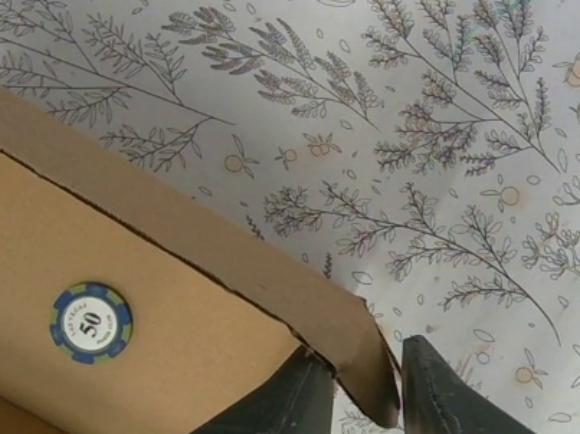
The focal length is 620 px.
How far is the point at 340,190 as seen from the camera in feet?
0.999

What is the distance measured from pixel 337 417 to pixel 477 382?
72 millimetres

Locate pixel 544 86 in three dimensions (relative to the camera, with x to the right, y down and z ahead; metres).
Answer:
(0.123, -0.063, 0.293)

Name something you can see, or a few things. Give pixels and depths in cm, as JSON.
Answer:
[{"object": "box", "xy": [42, 263], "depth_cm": 31.7}]

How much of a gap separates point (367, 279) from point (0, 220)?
7.06 inches

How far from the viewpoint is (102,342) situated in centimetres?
31.2

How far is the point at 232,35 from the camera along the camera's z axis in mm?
310

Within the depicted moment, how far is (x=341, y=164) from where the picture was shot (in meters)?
0.304

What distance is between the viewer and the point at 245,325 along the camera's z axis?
0.306 m

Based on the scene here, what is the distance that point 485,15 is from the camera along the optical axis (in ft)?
0.972

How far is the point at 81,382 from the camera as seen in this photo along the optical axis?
31.7cm

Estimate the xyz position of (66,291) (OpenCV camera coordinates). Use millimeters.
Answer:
(-106, 37, 314)

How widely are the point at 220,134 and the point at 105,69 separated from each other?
6.3 centimetres

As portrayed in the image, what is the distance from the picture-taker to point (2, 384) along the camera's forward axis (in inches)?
12.64

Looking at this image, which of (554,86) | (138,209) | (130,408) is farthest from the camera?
(130,408)

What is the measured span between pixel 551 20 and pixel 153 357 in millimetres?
253

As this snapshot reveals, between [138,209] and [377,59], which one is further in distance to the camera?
[377,59]

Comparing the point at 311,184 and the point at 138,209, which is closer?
the point at 138,209
